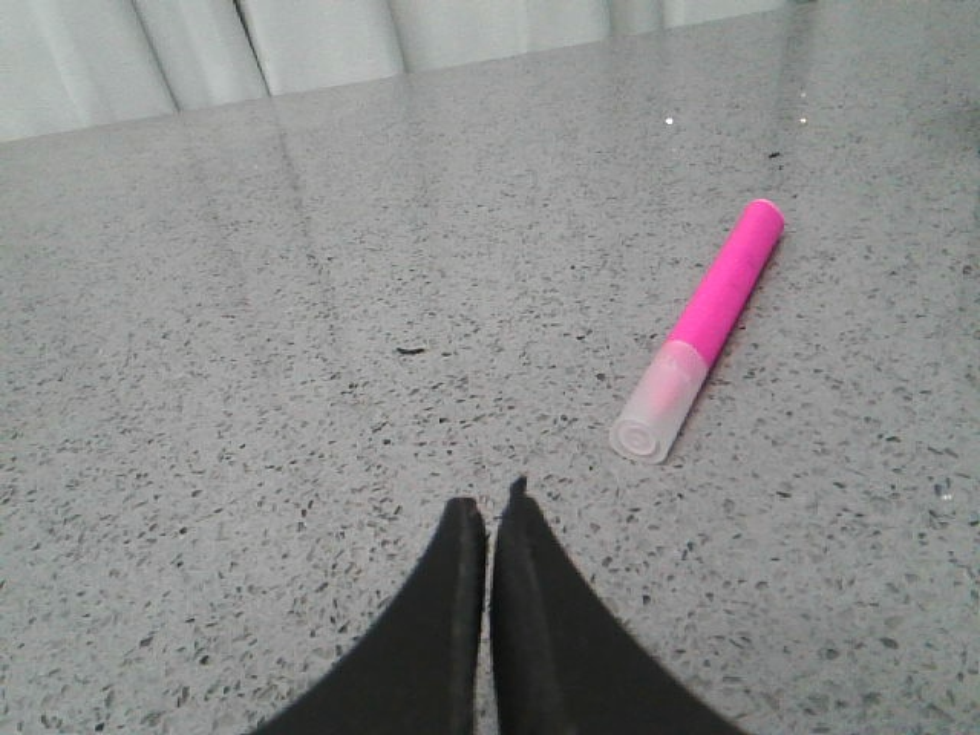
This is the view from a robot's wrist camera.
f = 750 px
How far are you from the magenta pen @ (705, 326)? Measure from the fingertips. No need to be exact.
Roughly 13 centimeters.

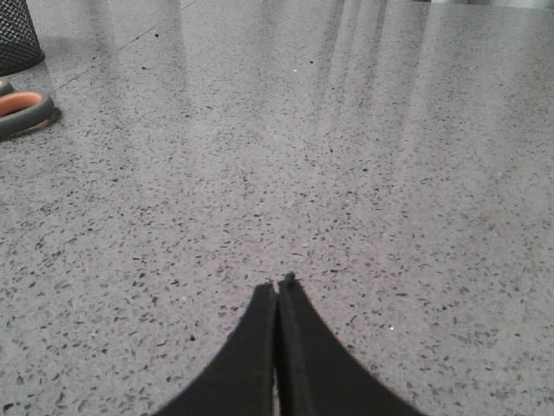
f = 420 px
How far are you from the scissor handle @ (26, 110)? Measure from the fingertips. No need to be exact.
Roughly 24 centimeters.

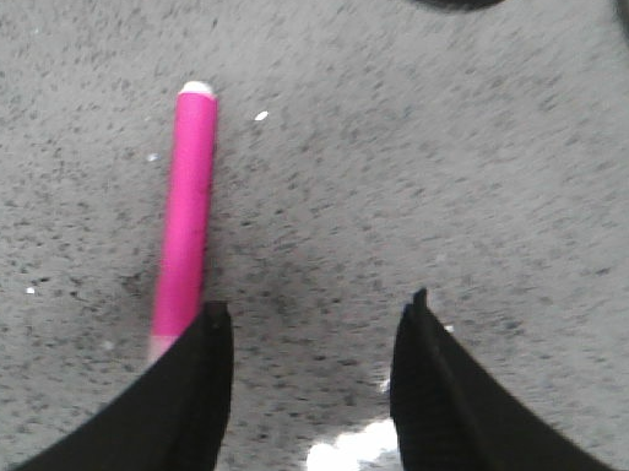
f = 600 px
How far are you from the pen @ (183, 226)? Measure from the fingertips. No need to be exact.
Roughly 12 centimeters.

